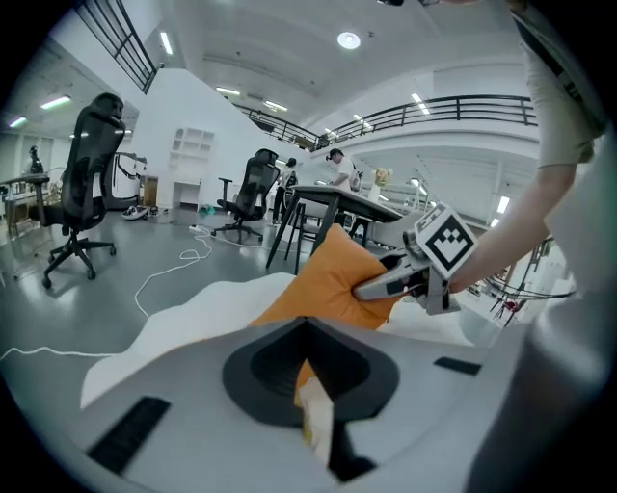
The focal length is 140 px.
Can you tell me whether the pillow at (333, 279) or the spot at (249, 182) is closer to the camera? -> The pillow at (333, 279)
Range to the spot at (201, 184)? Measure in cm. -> 275.7 centimetres
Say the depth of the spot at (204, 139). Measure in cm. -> 252.5 centimetres
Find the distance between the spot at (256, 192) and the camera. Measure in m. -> 1.605 metres
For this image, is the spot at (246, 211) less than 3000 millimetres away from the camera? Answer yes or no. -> Yes
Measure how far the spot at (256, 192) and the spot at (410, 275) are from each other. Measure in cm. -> 174.5 centimetres
